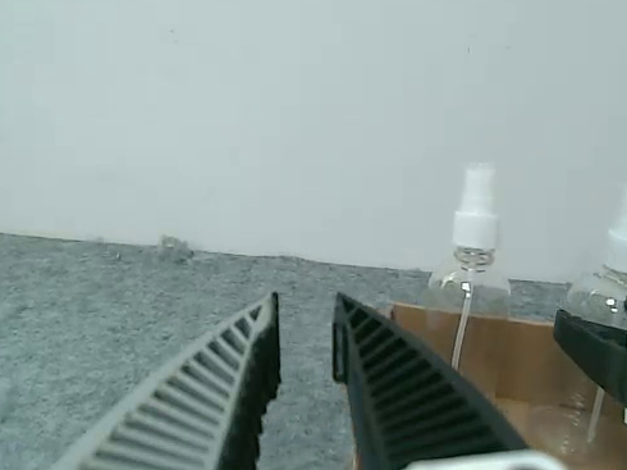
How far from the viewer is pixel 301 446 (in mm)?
314

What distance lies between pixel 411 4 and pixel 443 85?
2.51 inches

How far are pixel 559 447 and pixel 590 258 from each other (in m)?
0.210

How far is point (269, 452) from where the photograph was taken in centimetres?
30.9

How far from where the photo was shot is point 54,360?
14.94 inches

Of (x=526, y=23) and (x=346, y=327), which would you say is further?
(x=526, y=23)

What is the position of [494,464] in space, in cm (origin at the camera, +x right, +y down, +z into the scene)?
(2.4, 3.0, 7.7)

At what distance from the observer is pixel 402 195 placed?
0.473 meters

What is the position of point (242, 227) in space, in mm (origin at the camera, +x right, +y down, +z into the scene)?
(-62, -7, 508)

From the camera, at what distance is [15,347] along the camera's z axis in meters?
0.390

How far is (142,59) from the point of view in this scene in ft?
1.513

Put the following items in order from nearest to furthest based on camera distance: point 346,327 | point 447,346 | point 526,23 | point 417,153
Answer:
point 346,327 < point 447,346 < point 526,23 < point 417,153

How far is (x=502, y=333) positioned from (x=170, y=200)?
0.310 meters

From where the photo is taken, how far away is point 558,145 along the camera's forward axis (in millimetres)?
437

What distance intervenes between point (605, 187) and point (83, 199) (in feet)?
1.443

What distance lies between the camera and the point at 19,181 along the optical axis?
0.524 metres

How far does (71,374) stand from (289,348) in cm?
13.5

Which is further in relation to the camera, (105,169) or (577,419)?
(105,169)

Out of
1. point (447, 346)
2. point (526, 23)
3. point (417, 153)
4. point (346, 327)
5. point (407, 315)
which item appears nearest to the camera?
point (346, 327)

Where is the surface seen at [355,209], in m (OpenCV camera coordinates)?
(0.035, -0.022, 0.485)

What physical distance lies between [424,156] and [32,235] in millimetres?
363

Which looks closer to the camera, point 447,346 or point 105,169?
point 447,346

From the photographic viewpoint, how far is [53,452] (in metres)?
0.309
